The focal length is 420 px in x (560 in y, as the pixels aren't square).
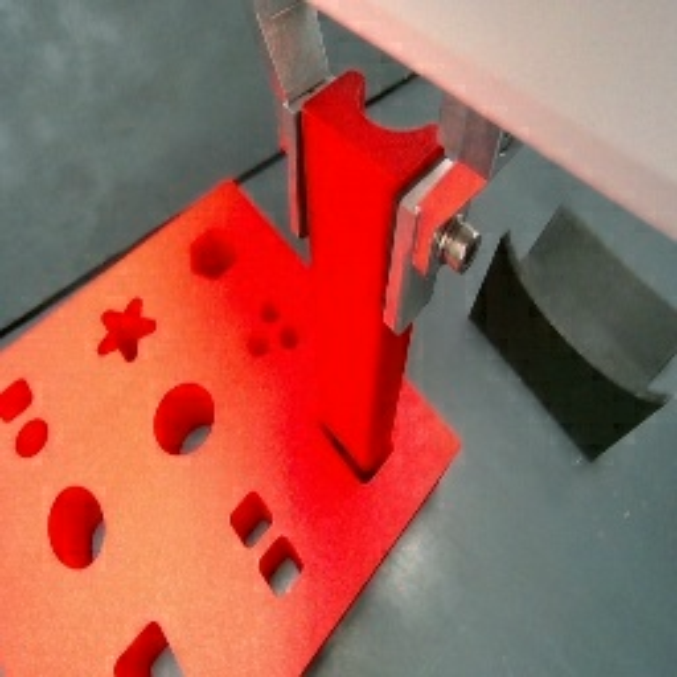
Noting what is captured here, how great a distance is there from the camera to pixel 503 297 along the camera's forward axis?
300 millimetres

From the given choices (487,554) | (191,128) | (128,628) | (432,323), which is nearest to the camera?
(128,628)

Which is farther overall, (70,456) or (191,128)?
(191,128)

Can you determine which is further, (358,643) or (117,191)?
(117,191)

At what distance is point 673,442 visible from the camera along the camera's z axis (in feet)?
0.992

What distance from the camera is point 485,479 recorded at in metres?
0.288

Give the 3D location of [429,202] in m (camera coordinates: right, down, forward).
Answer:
(0.028, -0.029, 0.116)

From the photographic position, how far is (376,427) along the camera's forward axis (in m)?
0.204

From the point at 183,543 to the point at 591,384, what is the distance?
0.258 meters

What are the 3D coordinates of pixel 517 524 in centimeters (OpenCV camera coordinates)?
(12.5, 9.2, 27.6)

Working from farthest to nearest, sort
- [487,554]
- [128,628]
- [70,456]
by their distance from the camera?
[487,554], [70,456], [128,628]

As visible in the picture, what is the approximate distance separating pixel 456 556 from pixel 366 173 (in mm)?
213

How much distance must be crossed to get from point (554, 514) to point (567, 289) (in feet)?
0.476

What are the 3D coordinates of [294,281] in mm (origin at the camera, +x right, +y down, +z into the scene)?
(-25, -31, 289)

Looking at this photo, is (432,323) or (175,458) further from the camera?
(432,323)

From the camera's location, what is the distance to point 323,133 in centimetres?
12.9

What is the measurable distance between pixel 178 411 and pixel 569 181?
15.63 inches

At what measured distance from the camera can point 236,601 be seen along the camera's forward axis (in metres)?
0.209

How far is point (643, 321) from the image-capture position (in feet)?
1.034

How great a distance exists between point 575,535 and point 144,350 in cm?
29.8

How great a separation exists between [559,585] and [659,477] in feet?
0.338

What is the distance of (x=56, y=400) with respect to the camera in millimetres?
249

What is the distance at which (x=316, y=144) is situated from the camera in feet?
0.437
